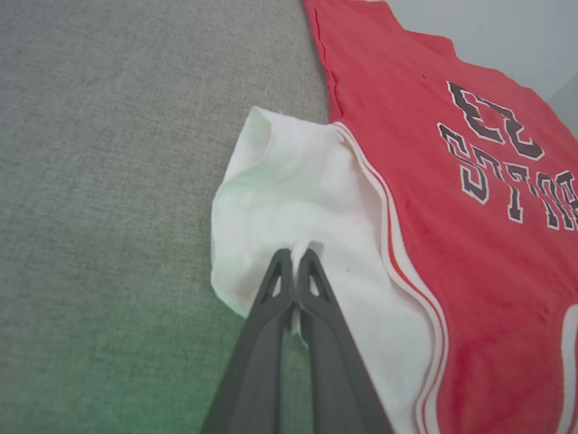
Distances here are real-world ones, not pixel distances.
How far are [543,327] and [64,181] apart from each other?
23.1 cm

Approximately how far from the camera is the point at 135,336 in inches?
4.12

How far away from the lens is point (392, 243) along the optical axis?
13.5cm

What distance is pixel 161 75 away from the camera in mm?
154

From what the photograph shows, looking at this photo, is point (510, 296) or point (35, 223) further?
point (510, 296)

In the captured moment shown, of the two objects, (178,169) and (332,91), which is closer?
(178,169)

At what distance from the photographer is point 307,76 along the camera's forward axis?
0.193 metres

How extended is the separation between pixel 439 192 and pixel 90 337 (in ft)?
0.577

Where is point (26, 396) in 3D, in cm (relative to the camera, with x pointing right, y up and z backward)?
(-8.2, -5.6, -9.0)

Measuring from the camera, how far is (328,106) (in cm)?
18.4

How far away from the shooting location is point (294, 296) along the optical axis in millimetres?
76

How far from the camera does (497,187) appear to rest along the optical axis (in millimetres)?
193

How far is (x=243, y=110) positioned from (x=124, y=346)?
12.2 cm

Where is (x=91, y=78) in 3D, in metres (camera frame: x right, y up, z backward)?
(-0.096, 0.067, -0.141)

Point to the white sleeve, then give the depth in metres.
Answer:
(300,192), 0.125 metres

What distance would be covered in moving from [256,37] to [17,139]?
0.492ft

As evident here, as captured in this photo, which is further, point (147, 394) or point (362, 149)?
point (362, 149)

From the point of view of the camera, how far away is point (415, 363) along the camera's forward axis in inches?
4.34
